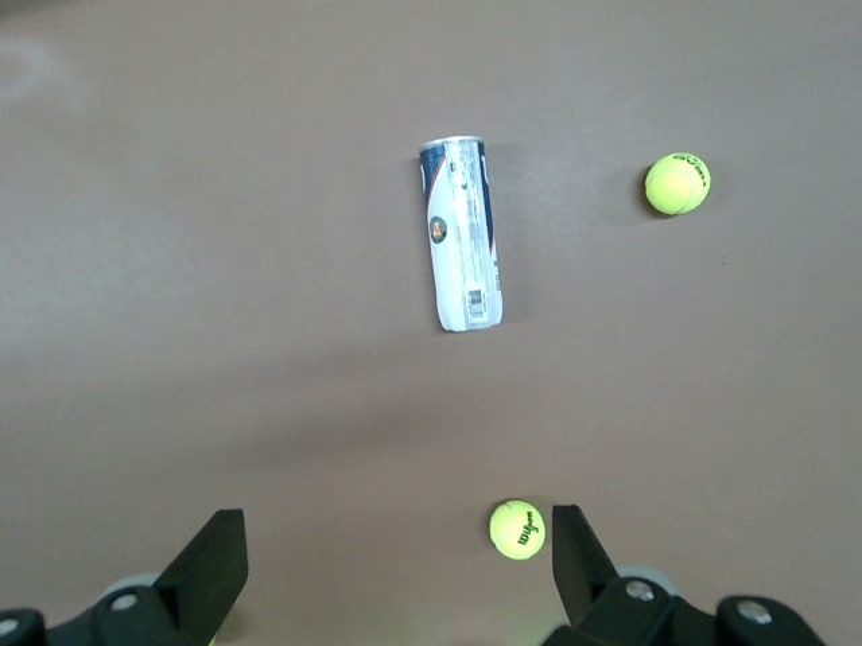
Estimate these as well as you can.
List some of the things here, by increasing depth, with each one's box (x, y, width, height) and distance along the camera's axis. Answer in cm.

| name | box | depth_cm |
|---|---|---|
| white and blue can | [419, 136, 83, 195] | 56.1 |
| yellow tennis ball | [645, 152, 66, 63] | 56.2 |
| yellow tennis ball | [490, 499, 55, 61] | 62.4 |

